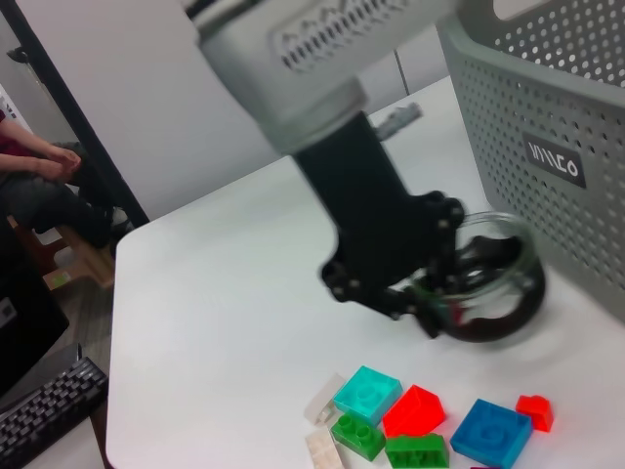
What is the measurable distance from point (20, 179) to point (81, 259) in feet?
1.142

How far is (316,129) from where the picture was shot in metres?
0.277

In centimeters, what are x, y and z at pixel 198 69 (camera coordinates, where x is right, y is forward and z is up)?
(-14.3, 71.3, 20.2)

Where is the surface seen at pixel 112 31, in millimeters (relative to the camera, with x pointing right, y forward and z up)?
(-232, 675, 233)

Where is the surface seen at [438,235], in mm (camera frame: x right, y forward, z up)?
(66, 323, 1)

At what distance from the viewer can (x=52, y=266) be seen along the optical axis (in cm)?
234.0

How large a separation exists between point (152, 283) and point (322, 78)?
16.19 inches

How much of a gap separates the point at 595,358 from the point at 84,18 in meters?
0.613

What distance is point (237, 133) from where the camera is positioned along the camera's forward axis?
0.760 meters

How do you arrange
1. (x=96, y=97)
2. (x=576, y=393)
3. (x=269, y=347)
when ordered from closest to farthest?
(x=576, y=393) → (x=269, y=347) → (x=96, y=97)

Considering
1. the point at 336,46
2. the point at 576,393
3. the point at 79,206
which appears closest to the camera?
the point at 336,46

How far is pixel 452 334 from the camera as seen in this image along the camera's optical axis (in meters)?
0.364

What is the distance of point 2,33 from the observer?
2789 millimetres

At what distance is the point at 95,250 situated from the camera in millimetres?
2215

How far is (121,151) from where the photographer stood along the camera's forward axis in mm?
745

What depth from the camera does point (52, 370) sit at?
885mm

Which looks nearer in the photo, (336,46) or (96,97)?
(336,46)

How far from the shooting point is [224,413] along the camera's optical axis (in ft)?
1.346

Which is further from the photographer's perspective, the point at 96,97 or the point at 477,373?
the point at 96,97

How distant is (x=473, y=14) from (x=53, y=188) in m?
1.940

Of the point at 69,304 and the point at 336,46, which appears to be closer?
the point at 336,46

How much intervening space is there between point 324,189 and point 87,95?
1.675ft
